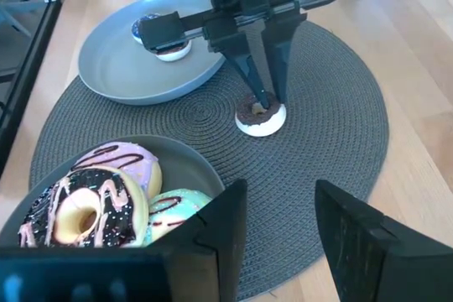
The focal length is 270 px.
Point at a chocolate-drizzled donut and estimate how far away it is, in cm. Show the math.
Pixel: (88, 212)
Endpoints: (31, 206), (147, 206)
Apparent size = 147 − 31 = 116 px
True size ≈ 7.9 cm
Depth = focal length × true size ÷ apparent size = 270 × 7.9 ÷ 116 = 18.4 cm
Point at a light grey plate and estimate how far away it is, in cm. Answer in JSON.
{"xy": [122, 71], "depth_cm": 33.2}
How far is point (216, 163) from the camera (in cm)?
25.8
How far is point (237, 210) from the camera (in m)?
0.079
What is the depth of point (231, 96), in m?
0.297
